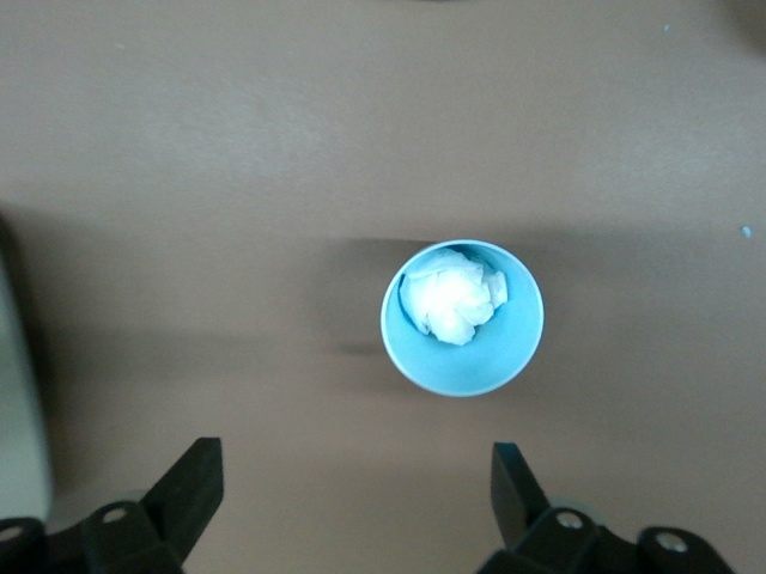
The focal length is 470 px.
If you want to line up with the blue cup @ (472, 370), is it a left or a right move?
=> Right.
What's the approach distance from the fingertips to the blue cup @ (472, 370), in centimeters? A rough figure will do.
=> 9 cm.
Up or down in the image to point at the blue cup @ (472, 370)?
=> Up.
